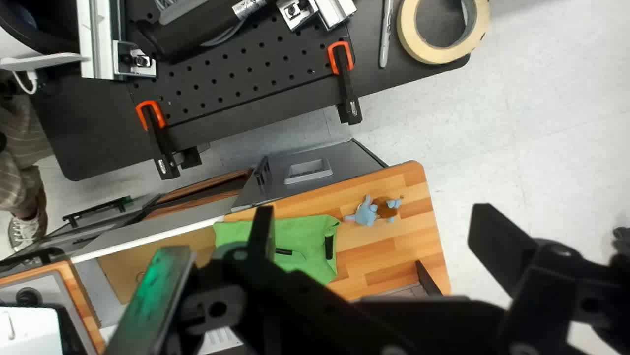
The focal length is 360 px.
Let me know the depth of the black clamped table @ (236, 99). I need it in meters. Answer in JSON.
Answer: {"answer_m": 0.500}
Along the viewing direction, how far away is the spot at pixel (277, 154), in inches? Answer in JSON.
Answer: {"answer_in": 49.6}
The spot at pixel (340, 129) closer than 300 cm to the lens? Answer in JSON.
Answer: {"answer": true}
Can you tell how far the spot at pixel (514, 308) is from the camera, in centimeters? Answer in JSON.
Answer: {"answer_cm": 8.3}
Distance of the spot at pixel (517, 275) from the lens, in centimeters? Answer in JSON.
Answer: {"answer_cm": 12.7}
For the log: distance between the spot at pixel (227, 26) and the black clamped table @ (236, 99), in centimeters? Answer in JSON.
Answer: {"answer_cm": 9.4}
